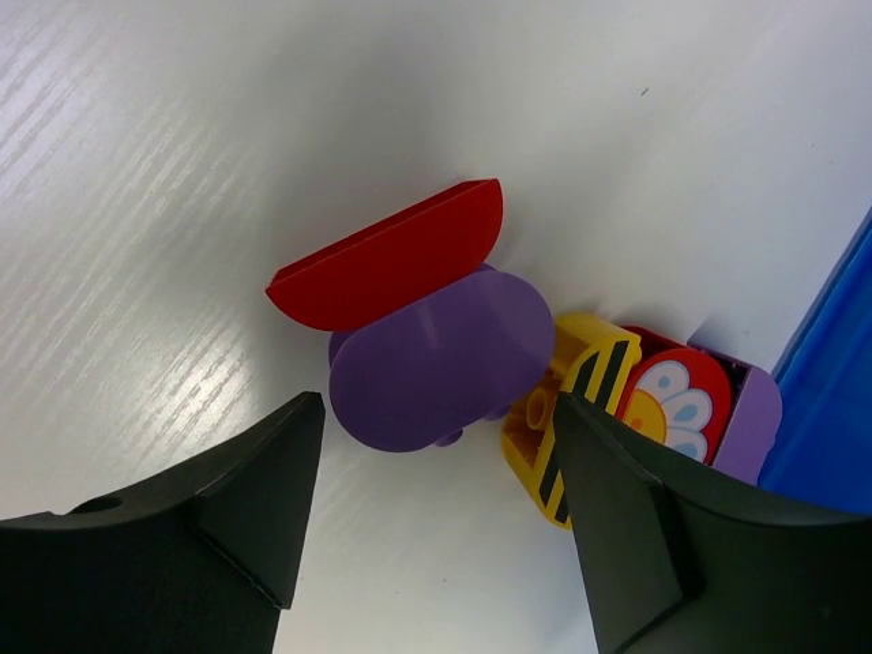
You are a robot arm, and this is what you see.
1. In which direction, leftward or rightward from the camera, would a sideways sweep of the yellow lego at (594, 357) bring it into contact with the purple rounded plastic brick at (438, 367)?
Leftward.
2. Project the centers of the yellow lego at (594, 357) and the purple rounded plastic brick at (438, 367) onto the image's horizontal axis. Which end of the resulting interval, left or right, comes from the purple rounded plastic brick at (438, 367)?
Left.
